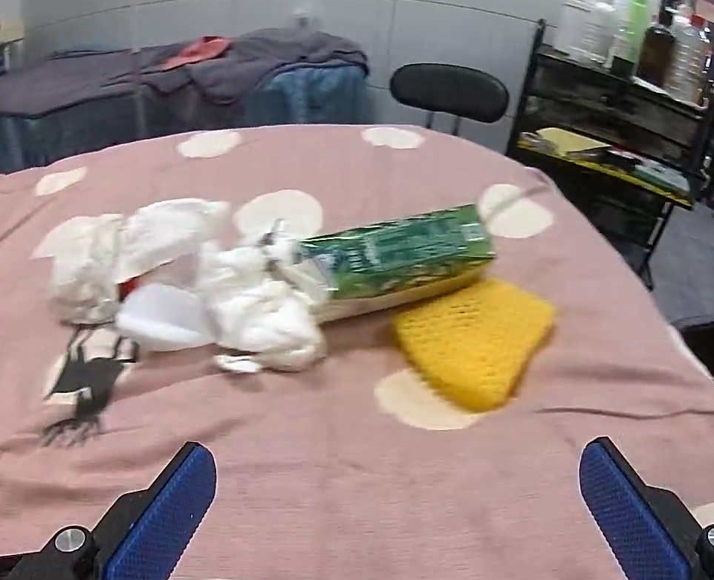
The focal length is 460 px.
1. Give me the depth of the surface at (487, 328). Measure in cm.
Somewhere near 26.1 cm.
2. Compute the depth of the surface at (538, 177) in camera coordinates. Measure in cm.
About 44.3 cm.
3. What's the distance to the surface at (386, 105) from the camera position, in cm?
Approximately 134.4 cm.
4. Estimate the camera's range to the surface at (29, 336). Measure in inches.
9.7 in or so.
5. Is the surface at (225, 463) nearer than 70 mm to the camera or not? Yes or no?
no
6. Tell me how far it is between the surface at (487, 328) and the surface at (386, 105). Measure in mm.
~1237 mm
